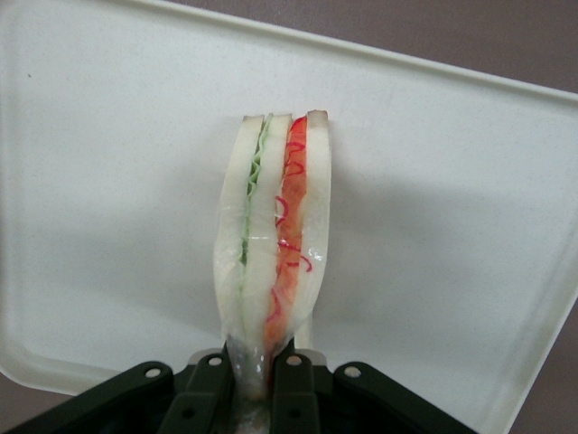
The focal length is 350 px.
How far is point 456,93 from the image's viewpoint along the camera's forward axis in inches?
7.67

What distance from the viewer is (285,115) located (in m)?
0.192

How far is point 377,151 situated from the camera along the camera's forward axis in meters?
0.205

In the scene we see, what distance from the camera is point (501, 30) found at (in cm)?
18.6

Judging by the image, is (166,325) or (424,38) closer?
(424,38)

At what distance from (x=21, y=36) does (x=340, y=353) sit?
0.273 metres

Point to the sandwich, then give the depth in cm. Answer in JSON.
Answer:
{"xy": [273, 239], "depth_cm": 14.9}

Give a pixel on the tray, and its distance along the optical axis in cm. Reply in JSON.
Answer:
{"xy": [109, 200], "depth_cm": 22.0}

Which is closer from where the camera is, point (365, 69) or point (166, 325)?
point (365, 69)

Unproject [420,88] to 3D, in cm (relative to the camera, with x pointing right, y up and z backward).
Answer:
(7.2, 7.5, -19.5)

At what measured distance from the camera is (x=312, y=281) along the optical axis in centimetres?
14.4

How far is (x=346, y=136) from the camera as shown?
204 millimetres

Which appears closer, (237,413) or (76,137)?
(237,413)

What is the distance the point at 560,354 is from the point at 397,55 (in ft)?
0.748

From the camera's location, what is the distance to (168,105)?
0.202m

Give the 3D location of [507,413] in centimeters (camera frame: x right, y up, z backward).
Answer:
(15.8, -14.0, -25.5)

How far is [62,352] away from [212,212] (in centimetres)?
15.8

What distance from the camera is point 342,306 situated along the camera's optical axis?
23.5 centimetres

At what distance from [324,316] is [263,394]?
0.120m
